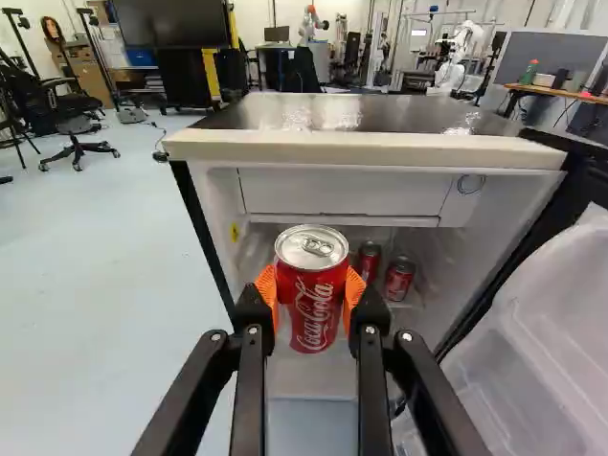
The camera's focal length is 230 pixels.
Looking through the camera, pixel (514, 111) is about 260.6 centimeters away.
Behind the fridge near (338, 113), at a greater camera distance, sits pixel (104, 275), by 77.8 centimeters.
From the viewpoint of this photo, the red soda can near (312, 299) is 16.3 centimeters away.
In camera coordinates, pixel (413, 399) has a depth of 10.2 centimeters.
